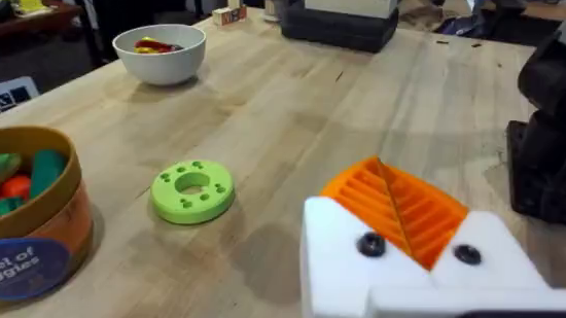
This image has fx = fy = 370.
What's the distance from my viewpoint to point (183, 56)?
Roughly 591 millimeters.
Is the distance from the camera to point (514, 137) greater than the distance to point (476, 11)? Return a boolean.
false
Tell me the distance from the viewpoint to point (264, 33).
877 millimeters.
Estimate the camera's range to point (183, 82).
Approximately 659 millimeters.
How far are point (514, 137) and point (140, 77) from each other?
Roughly 567 millimeters in a straight line.
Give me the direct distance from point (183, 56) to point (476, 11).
I'd say 1489 millimeters.
